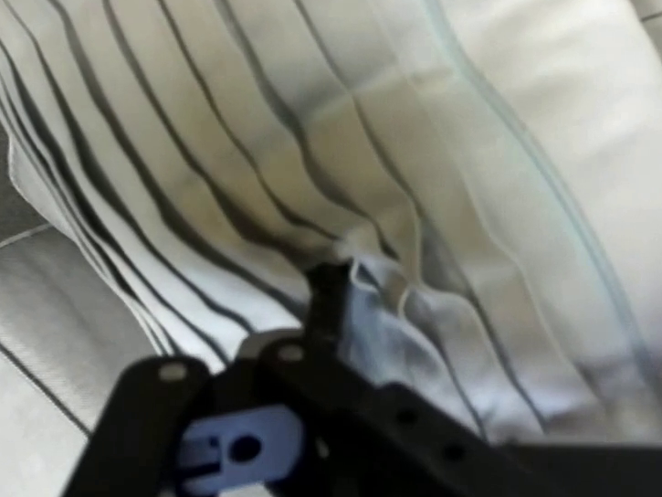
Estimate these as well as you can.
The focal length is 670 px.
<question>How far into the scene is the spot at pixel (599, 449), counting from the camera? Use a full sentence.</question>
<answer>The spot at pixel (599, 449) sits 9.3 centimeters from the camera.</answer>
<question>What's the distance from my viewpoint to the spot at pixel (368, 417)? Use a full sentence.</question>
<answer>The camera depth at the spot at pixel (368, 417) is 9.2 centimeters.</answer>
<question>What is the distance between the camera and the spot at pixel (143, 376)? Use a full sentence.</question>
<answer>The camera is separated from the spot at pixel (143, 376) by 11.1 centimeters.</answer>
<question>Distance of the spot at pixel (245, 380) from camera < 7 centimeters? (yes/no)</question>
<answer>no</answer>
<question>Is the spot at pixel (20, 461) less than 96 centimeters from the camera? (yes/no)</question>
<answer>yes</answer>
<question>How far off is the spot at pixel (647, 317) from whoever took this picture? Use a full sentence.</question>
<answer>The camera sees the spot at pixel (647, 317) at a depth of 13.6 centimeters.</answer>
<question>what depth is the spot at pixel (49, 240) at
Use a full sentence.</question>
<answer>From the lens, the spot at pixel (49, 240) is about 52.2 centimeters away.</answer>
